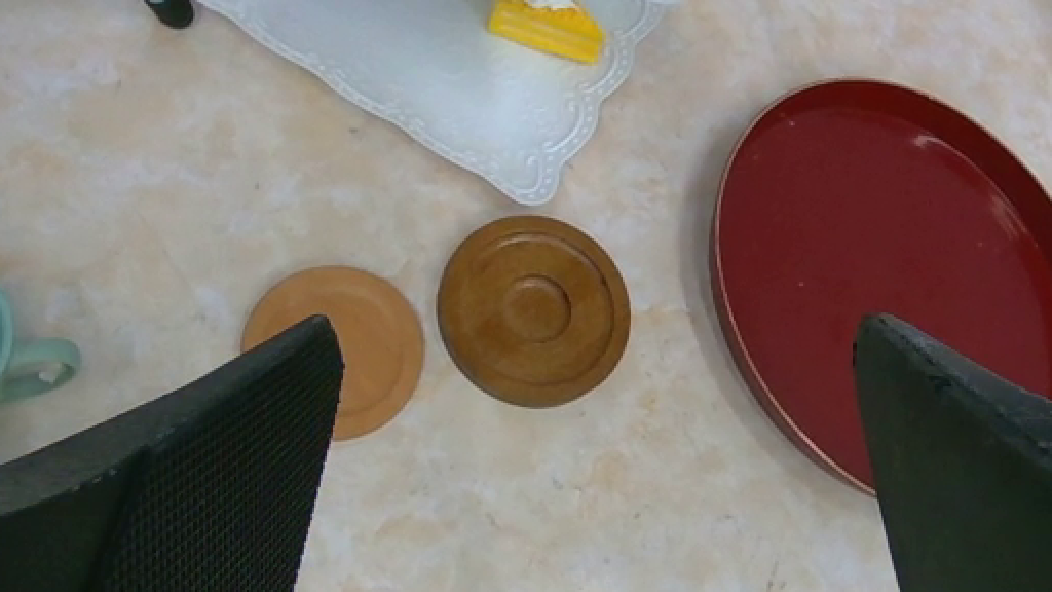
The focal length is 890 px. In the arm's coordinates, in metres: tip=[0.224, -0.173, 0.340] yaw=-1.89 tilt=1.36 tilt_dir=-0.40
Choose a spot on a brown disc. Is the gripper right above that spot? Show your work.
Brown disc: at (529, 299)
Where the gripper would land: (362, 559)
Error right in the picture ≈ 0.074 m
Error up in the picture ≈ 0.139 m
Picture right, in the arm's axes = (cos(yaw), sin(yaw)) = (cos(-1.89), sin(-1.89)) = (-0.314, -0.949)
Picture up, in the arm's axes = (-sin(yaw), cos(yaw)) = (0.949, -0.314)
Move = error right × picture right + error up × picture up = 0.074 × (-0.314, -0.949) + 0.139 × (0.949, -0.314) = (0.109, -0.114) m
New position = tip + move = (0.224, -0.173) + (0.109, -0.114) = (0.333, -0.287) m
Length of the move = √(0.109² + (-0.114)²) = 0.158 m
Lined up (within 0.02 m)? 0.158 ≥ 0.02, so no
